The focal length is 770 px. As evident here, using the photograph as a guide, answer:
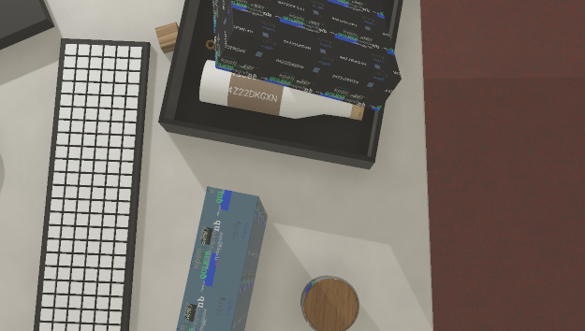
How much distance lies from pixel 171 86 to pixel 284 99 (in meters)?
0.156

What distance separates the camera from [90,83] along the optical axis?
111.6cm

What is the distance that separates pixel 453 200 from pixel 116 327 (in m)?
1.001

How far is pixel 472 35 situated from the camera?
1.893 m

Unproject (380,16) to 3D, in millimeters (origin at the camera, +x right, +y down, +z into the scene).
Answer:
(118, -200, 1027)

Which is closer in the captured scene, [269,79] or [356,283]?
[269,79]

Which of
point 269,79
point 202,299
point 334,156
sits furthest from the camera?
point 334,156

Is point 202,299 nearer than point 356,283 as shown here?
Yes

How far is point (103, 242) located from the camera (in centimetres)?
108.6

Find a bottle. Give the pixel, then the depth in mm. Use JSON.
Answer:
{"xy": [268, 96], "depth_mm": 1070}

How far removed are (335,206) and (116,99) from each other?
0.352m

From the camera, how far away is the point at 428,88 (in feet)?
6.151

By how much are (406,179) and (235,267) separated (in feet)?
1.299

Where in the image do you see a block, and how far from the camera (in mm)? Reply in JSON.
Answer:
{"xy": [168, 36], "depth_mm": 1109}

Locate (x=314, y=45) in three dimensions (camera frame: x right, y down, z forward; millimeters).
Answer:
(27, -144, 919)

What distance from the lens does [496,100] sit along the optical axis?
6.138 ft

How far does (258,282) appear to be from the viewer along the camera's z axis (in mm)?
1095

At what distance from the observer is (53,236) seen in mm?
1087

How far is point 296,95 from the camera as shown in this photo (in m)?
1.068
